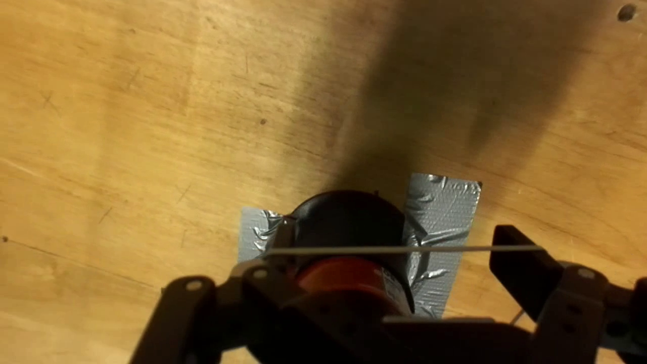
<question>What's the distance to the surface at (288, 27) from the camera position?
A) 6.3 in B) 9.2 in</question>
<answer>B) 9.2 in</answer>
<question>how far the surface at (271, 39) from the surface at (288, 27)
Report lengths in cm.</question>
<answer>1.3 cm</answer>
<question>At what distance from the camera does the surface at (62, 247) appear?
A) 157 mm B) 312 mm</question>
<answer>B) 312 mm</answer>
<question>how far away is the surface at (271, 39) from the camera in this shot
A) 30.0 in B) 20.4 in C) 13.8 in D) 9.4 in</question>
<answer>D) 9.4 in</answer>
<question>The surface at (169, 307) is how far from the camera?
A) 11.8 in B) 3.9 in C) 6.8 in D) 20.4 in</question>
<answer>B) 3.9 in</answer>
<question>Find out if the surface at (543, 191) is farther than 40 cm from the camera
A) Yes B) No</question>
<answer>B) No</answer>
